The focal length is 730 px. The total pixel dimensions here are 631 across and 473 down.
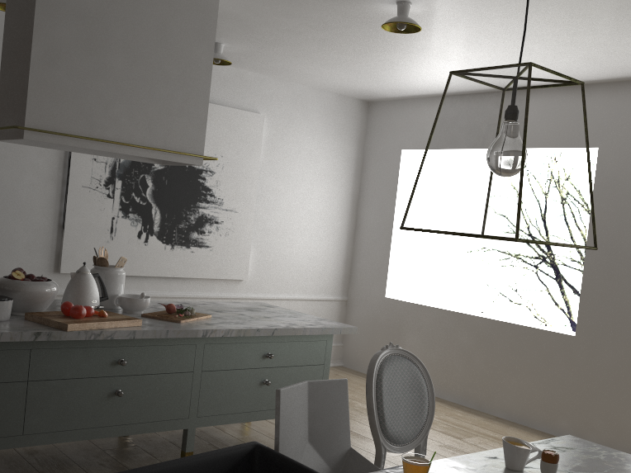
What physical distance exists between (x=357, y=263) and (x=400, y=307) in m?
0.64

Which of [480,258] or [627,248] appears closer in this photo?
[627,248]

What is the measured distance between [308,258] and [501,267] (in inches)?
62.4

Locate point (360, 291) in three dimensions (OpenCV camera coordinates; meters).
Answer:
(0.40, 0.49, 6.50)

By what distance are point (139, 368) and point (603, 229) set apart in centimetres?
319

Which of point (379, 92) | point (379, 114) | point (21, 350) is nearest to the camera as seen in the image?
point (21, 350)

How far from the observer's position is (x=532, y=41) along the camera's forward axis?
4109mm

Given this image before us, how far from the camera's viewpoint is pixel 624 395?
469cm

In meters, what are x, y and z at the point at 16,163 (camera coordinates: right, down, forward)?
(-1.90, -0.47, 4.59)

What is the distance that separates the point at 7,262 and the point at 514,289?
3.74m

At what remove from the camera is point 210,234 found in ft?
18.2

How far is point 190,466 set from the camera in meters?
1.95

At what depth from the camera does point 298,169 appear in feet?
20.1

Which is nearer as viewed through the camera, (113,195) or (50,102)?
(50,102)

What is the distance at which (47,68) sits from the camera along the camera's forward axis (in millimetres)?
3107

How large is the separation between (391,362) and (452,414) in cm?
268

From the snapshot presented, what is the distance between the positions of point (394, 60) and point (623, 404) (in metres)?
2.64

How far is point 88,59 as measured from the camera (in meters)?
3.23

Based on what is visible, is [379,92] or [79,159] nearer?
[79,159]

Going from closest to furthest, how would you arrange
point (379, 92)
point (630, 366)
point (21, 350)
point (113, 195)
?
1. point (21, 350)
2. point (630, 366)
3. point (113, 195)
4. point (379, 92)

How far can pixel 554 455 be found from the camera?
209 cm

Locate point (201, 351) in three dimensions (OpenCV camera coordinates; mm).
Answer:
(-539, 541, 3418)

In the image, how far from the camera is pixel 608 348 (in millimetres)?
4790
